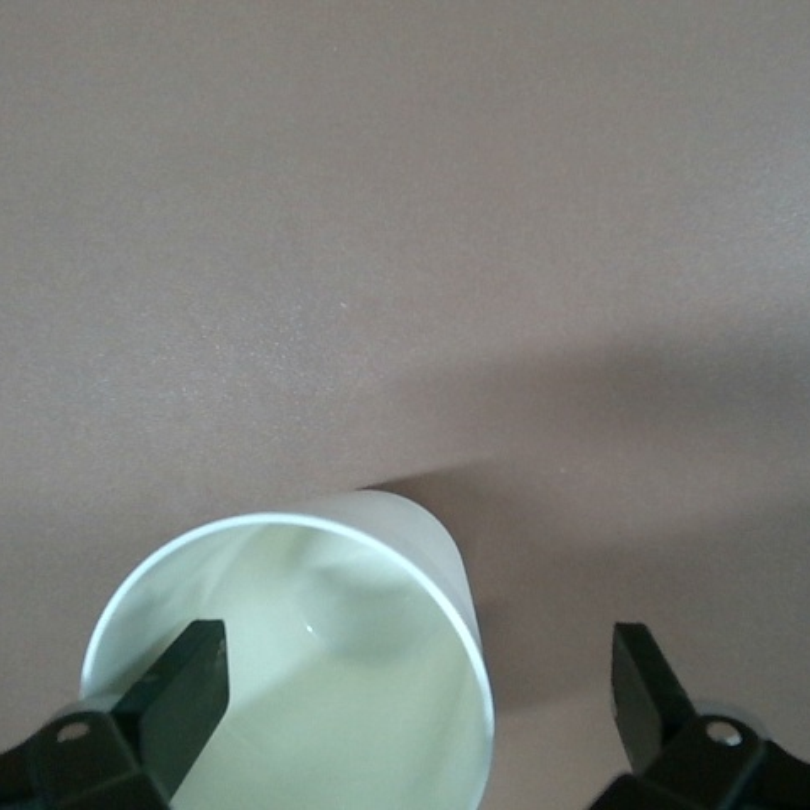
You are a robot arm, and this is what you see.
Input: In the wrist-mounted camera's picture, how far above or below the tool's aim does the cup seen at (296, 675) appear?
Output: 1.3 centimeters down.
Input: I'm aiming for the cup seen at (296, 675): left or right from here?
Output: Left.
